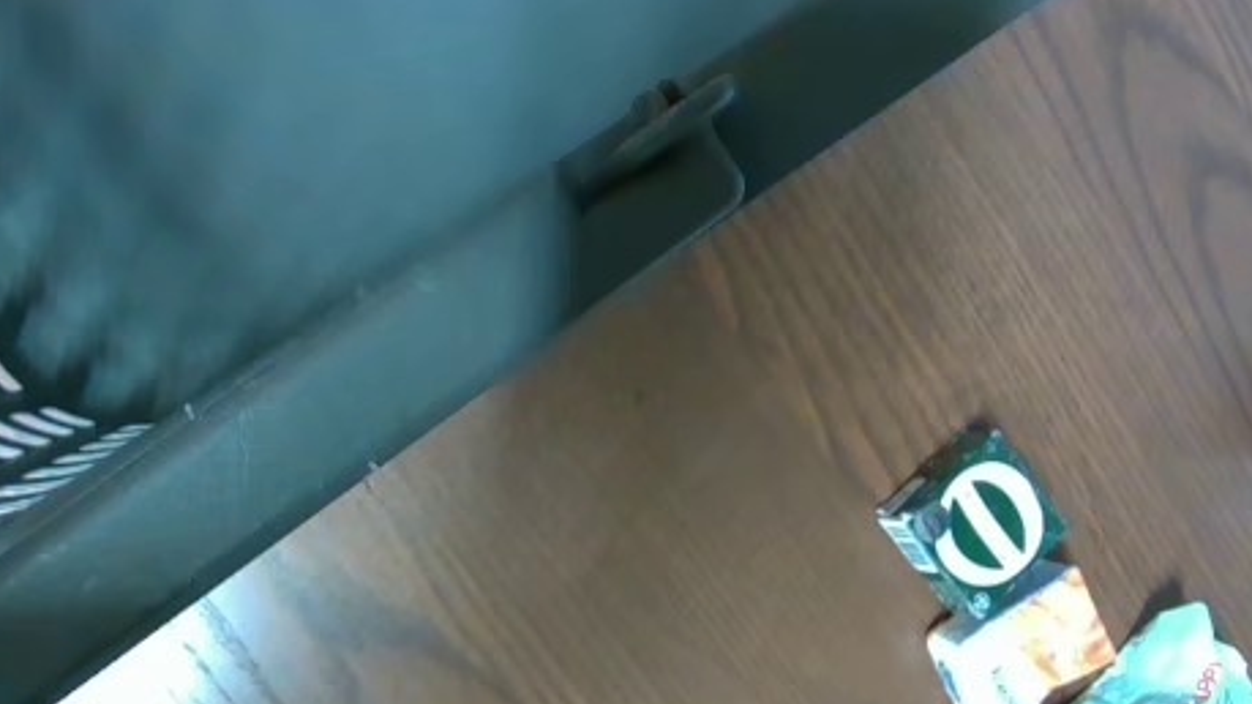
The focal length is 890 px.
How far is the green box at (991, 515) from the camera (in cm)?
40.8
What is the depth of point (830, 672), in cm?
41.5
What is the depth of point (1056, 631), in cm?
40.1
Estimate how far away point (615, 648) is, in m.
0.40
